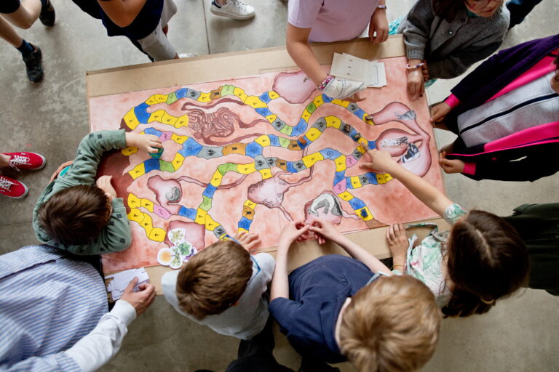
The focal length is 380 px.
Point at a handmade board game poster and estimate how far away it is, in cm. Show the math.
Position in the image: (261, 162)
Opposite edges: (104, 174), (433, 142)
Apparent size = √((433 − 104)² + (174 − 142)²) = 331 px
Real size ≈ 110.8 cm
Depth = focal length × real size / apparent size = 380 × 110.8 / 331 = 127.2 cm
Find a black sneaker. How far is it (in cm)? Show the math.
Position in the image: (34, 65)
Opposite edges: (33, 45), (34, 82)
Apparent size = √((34 − 33)² + (82 − 45)²) = 37 px
Real size ≈ 17.6 cm
Depth = focal length × real size / apparent size = 380 × 17.6 / 37 = 180.8 cm
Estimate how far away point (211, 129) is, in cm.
128.6
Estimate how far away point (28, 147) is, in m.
1.77
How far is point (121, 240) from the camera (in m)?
1.15
